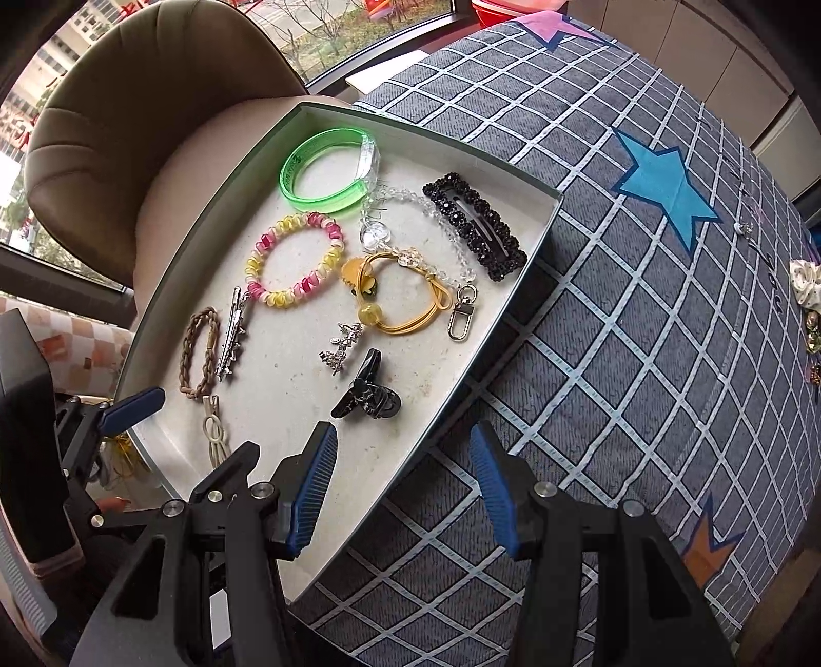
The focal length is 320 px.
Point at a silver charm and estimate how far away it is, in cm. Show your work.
Pixel: (334, 359)
Opposite edges: (329, 366), (351, 325)
Size in pixels = sqrt((351 - 329)^2 + (366 - 325)^2) = 47 px
Actual size: about 2.7 cm
Distance = focal length * actual size / size in pixels = 320 * 2.7 / 47 = 18.4 cm
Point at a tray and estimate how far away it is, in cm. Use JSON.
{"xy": [280, 390], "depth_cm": 18.7}
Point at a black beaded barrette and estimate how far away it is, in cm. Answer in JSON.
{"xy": [471, 216], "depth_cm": 17.9}
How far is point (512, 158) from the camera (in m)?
0.191
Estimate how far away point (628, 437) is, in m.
0.155
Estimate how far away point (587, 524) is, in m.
0.064
